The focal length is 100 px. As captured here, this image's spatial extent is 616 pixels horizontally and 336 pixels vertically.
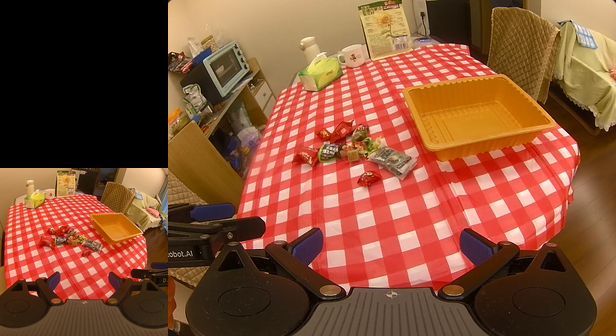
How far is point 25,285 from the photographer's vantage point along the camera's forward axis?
7.7 cm

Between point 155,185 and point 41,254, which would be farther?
point 155,185

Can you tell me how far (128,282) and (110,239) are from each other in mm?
348

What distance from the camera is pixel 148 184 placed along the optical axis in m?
2.048

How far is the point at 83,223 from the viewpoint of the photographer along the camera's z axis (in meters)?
0.528

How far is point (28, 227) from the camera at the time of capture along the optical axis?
1.436 ft

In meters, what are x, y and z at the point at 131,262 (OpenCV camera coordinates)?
(0.225, 0.051, 0.414)

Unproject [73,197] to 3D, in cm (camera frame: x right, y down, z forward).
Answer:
(-9.6, -50.3, 79.0)

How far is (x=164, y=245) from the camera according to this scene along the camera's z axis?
7.087ft

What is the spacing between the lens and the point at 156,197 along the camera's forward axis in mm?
2752

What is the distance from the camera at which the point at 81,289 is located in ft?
0.968

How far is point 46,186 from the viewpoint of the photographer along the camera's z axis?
3.712 feet

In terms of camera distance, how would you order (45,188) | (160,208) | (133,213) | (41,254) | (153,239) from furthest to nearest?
(160,208)
(153,239)
(133,213)
(45,188)
(41,254)

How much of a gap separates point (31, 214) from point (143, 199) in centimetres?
292.9

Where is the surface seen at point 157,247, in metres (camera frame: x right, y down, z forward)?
(1.901, -0.089, 1.962)

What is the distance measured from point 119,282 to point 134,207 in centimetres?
230.5

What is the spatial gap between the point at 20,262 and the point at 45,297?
0.324 m

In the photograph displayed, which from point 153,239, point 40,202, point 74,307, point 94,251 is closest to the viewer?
point 74,307

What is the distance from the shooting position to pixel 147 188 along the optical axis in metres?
2.191

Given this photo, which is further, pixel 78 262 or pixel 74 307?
pixel 78 262

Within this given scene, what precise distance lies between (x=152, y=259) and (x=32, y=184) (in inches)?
89.36

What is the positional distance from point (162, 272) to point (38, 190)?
2.627 feet
